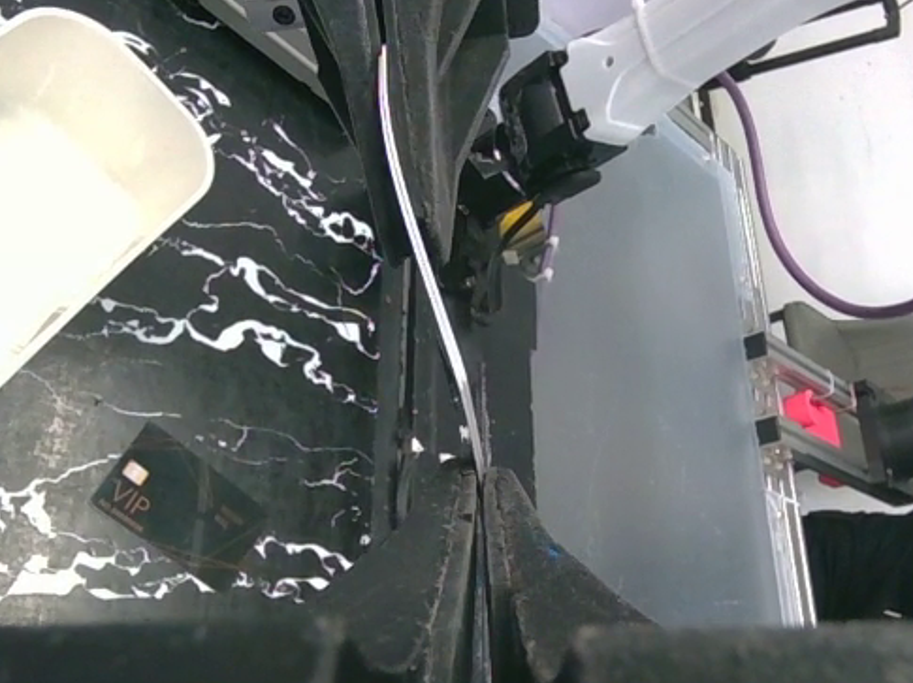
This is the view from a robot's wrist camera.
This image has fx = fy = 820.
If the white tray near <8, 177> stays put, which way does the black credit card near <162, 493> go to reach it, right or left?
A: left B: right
A
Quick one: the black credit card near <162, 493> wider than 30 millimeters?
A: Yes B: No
A
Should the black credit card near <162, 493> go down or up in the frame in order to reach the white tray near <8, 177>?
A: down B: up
B
